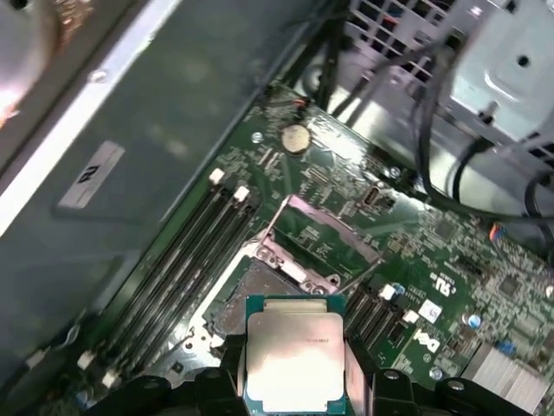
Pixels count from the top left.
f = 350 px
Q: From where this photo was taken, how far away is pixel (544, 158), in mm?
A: 243 millimetres
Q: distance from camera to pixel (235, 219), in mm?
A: 241 millimetres
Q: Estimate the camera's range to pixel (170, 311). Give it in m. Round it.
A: 0.24 metres
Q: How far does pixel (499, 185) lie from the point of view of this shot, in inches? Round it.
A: 10 inches
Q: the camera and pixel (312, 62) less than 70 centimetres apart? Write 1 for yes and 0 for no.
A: 1
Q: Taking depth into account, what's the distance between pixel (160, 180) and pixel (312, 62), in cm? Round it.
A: 15 centimetres
